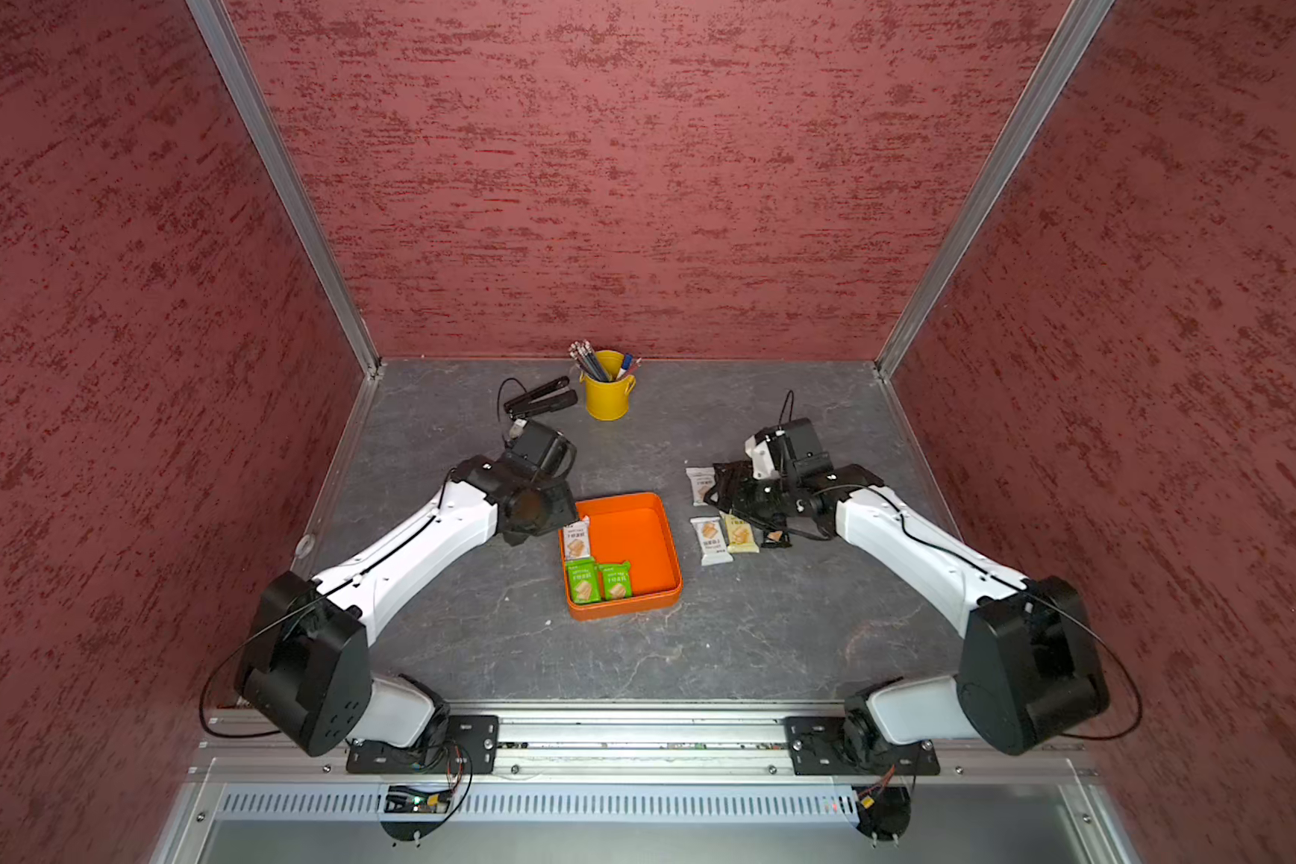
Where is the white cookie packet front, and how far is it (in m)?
(709, 536), 0.946 m
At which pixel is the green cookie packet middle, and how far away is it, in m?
(617, 576), 0.898 m
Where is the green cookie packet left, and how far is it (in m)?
(583, 572), 0.883 m
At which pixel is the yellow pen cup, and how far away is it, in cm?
(606, 400), 109.3 cm
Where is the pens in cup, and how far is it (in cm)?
(581, 351), 101.6 cm
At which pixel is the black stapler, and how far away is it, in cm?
(557, 393), 114.9 cm
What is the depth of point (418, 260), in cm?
106.0
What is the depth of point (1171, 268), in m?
0.646
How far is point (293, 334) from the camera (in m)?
0.969
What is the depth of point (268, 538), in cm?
90.4
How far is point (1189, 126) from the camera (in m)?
0.626
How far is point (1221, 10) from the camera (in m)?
0.596
